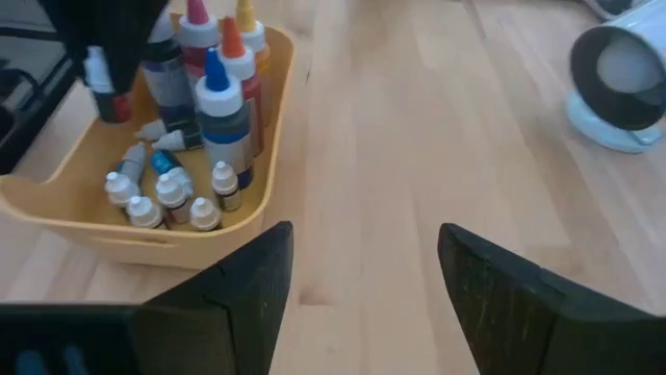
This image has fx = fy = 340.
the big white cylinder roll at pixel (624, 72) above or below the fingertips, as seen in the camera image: above
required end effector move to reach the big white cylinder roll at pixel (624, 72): right: 26.7 cm, up: 4.6 cm, forward: 24.3 cm
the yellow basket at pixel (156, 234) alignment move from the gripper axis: left: 9.8 cm, down: 2.4 cm
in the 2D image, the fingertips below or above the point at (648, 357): above
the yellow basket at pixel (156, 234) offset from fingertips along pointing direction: 5.1 cm
